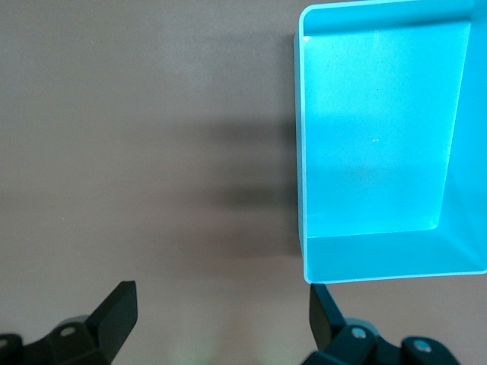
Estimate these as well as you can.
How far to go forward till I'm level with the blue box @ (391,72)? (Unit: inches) 9.5 in.
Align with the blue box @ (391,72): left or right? Right.
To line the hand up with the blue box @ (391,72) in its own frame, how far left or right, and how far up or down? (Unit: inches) 8.1 in right and 7.1 in up.
